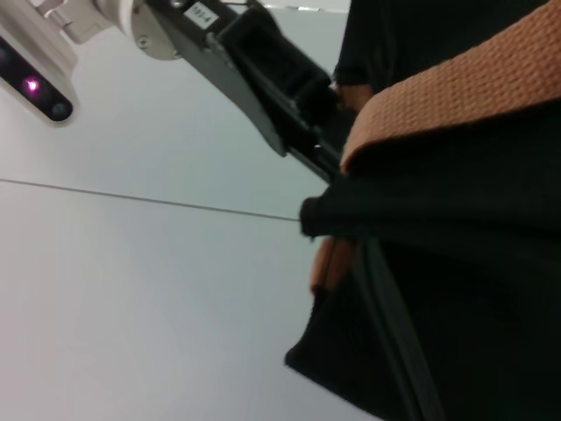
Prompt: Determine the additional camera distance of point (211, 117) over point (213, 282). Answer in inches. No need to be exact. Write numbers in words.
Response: four inches

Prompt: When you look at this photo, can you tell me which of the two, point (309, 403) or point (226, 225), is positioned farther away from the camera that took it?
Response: point (226, 225)

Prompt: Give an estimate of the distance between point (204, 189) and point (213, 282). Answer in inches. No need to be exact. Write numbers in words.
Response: four inches

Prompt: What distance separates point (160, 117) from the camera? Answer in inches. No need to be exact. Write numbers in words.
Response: twenty-four inches

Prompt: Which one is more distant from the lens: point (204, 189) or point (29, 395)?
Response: point (204, 189)

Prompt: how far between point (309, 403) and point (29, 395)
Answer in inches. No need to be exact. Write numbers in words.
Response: ten inches

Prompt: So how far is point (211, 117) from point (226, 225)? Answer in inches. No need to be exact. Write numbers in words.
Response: six inches

